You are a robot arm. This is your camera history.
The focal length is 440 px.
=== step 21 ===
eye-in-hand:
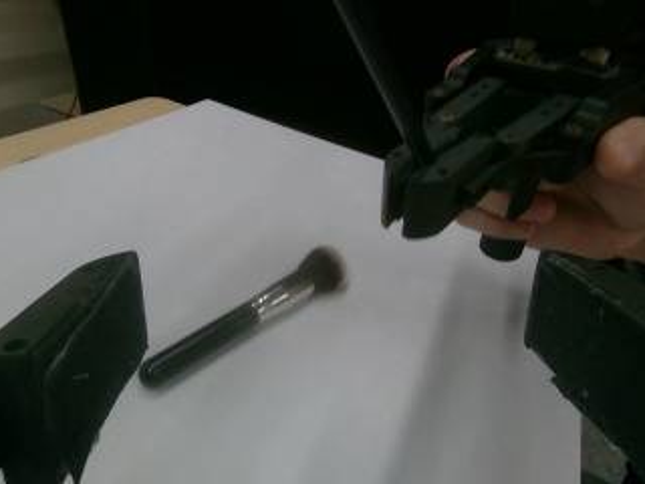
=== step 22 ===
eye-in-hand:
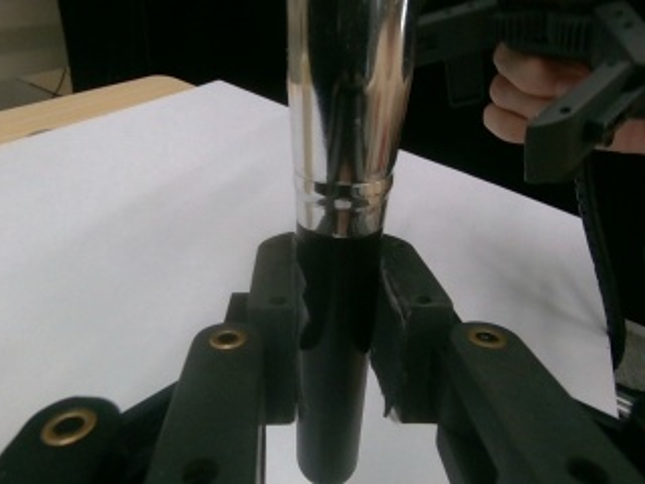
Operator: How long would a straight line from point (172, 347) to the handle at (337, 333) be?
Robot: About 177 millimetres.
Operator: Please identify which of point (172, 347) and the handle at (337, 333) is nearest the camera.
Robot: The handle at (337, 333).
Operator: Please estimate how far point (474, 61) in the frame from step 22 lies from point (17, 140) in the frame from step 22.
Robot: About 370 millimetres.
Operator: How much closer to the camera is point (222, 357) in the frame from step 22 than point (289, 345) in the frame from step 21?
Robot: 215 millimetres.
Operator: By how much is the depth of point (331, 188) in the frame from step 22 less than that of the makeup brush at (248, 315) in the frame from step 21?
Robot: 203 millimetres.
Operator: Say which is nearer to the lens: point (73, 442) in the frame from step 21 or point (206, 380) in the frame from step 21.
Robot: Point (73, 442) in the frame from step 21.
